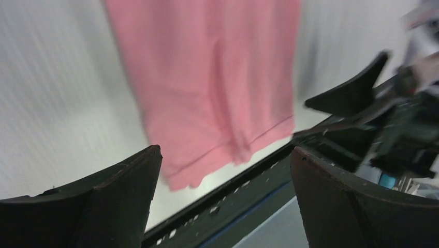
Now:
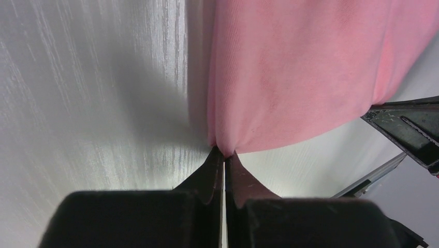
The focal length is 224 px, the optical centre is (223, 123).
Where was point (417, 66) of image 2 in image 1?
out of view
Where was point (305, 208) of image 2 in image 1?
on the gripper
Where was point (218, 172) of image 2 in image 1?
on the gripper
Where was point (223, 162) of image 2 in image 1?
on the gripper
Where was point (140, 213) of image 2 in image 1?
on the gripper
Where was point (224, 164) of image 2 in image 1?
on the gripper
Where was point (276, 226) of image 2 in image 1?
on the gripper
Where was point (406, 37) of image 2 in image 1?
out of view
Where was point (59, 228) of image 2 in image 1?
on the gripper
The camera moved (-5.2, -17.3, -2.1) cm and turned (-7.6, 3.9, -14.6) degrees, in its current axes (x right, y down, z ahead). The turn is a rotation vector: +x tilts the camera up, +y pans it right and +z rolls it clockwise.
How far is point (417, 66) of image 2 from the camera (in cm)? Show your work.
In image 1: out of view, so can't triangulate
Estimated depth ≈ 26.0 cm
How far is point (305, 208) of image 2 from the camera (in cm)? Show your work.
In image 1: it moves with the camera, so can't triangulate
Estimated depth ≈ 3.2 cm
